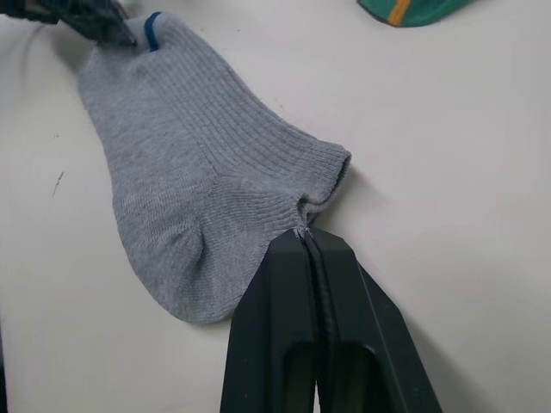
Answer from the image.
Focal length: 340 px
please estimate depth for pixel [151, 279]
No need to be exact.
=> 125 millimeters
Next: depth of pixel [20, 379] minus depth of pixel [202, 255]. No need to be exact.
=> 21 millimeters
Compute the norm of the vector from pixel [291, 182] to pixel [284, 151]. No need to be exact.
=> 17 millimeters
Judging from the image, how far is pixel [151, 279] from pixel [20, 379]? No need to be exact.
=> 85 millimeters
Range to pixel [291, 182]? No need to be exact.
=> 125 millimeters
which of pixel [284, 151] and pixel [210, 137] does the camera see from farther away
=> pixel [210, 137]
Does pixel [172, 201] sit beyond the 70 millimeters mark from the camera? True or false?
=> true
